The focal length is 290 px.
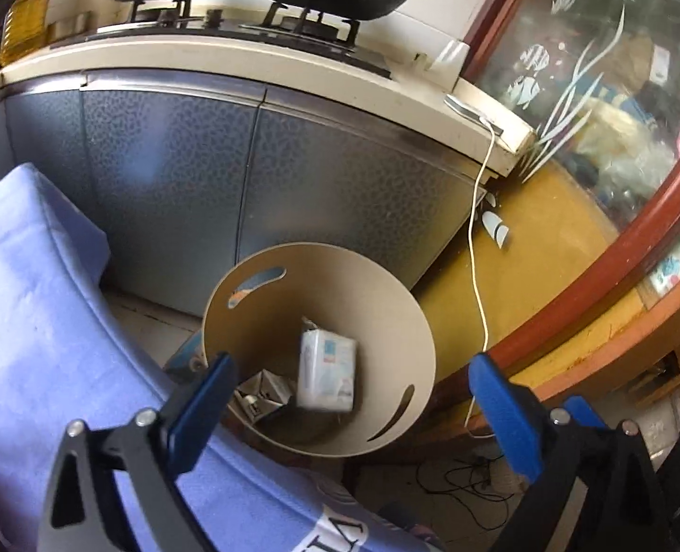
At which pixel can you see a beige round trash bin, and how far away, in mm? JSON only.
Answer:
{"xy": [409, 311], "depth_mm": 300}

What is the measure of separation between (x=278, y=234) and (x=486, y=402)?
0.47 m

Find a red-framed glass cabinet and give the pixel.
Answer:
(631,123)

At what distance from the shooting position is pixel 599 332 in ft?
0.71

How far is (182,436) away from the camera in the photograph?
6.5cm

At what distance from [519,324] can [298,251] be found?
29.6cm

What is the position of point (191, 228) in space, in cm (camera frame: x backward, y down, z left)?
(-51.3, -9.4, 29.1)

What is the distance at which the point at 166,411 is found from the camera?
70mm

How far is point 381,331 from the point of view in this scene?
1.093ft

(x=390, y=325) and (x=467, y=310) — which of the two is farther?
(x=467, y=310)

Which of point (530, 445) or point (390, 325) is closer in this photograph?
point (530, 445)

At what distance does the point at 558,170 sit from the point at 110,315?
519mm

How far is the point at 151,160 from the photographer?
39.7 cm

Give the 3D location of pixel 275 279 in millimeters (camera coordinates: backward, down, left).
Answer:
(-314, 3, 71)

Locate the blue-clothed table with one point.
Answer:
(42, 340)

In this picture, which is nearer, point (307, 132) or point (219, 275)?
point (307, 132)

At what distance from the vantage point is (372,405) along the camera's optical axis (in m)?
0.30

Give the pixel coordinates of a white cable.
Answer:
[474,281]

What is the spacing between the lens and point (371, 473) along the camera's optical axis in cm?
68.8

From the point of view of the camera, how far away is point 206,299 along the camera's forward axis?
0.69m

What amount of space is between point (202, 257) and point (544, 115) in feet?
2.28
